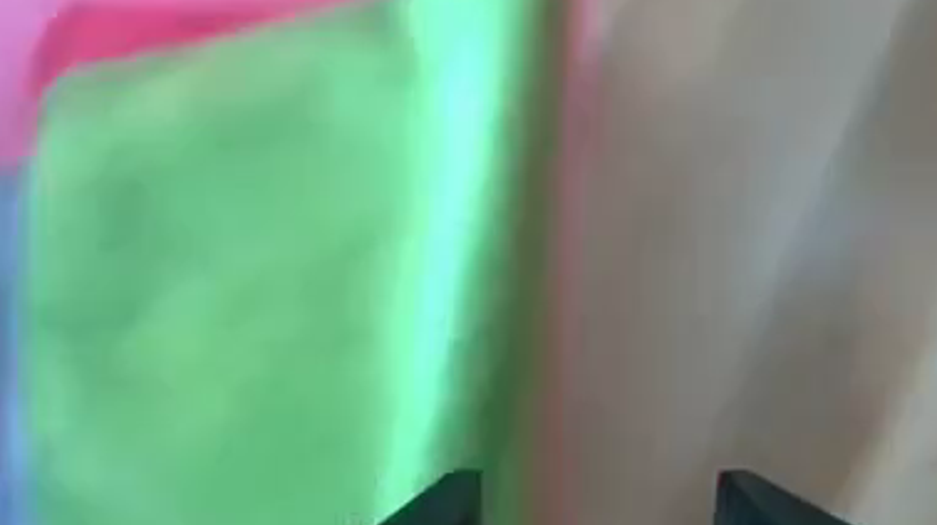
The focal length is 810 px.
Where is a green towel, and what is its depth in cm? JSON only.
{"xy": [288, 219], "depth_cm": 20.0}
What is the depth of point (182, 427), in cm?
19.9
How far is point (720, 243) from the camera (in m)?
0.210
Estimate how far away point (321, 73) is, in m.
0.202
